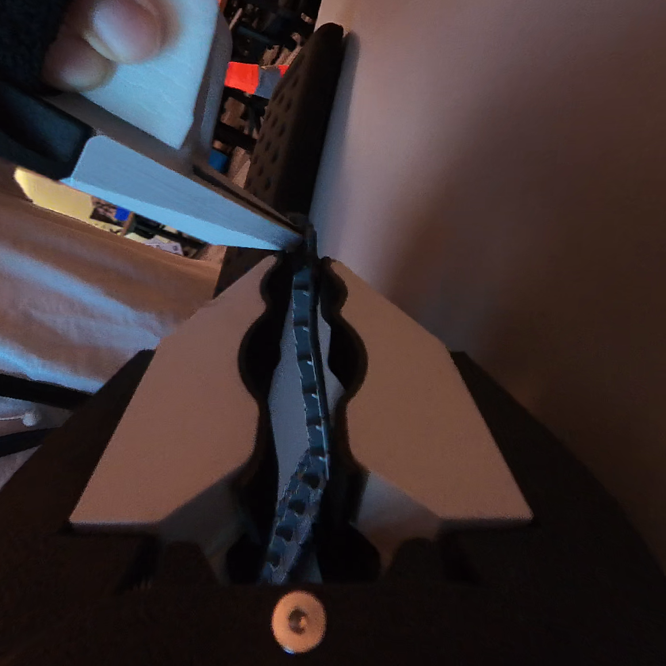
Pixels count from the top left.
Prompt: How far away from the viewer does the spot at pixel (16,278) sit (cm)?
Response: 30.5 cm.

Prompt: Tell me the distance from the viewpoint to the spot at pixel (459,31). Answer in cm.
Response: 19.3 cm.

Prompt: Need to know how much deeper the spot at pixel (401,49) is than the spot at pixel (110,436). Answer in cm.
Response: 16.1 cm.

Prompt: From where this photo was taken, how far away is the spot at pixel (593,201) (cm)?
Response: 11.8 cm.

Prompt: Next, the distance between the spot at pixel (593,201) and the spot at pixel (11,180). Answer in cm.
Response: 38.9 cm.

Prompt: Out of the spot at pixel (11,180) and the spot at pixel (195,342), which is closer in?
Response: The spot at pixel (195,342).

